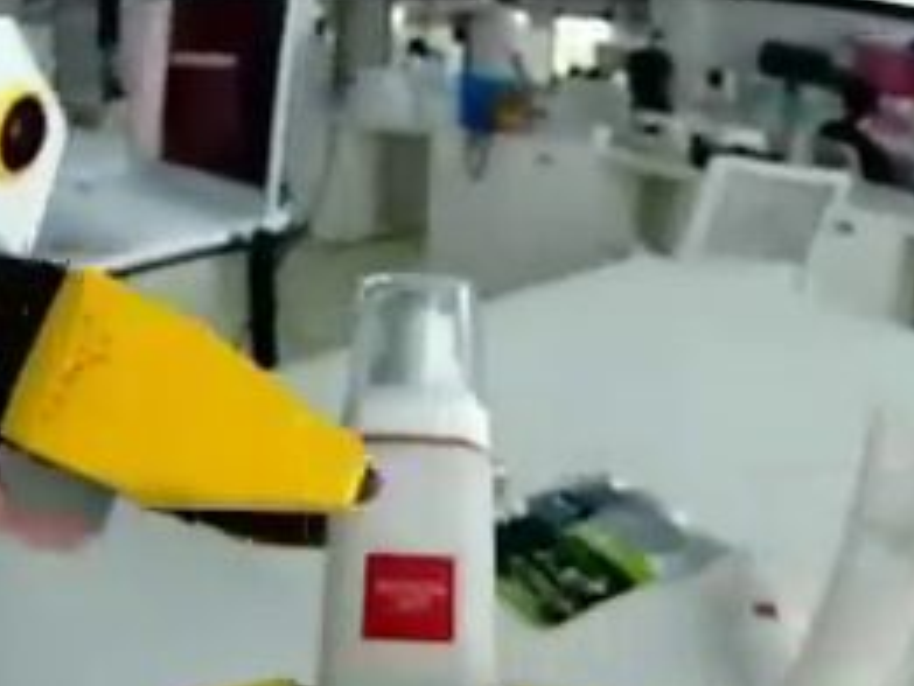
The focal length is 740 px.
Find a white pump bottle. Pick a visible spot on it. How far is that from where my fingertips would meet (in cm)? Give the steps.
Where the fingertips would meet: pixel (473, 654), depth ≈ 12.8 cm
White pump bottle: pixel (400, 614), depth ≈ 10.9 cm
Ahead = object depth − fingertip depth = 10.9 − 12.8 = -1.9 cm
Right of the fingertips ≈ -1.3 cm
Down from the fingertips ≈ -1.5 cm
Distance = √(ahead² + right² + down²) = √((-1.9)² + (-1.3)² + (-1.5)²) = 2.7 cm
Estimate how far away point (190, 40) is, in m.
0.758
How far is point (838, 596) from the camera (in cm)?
25.5
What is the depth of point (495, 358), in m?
0.750
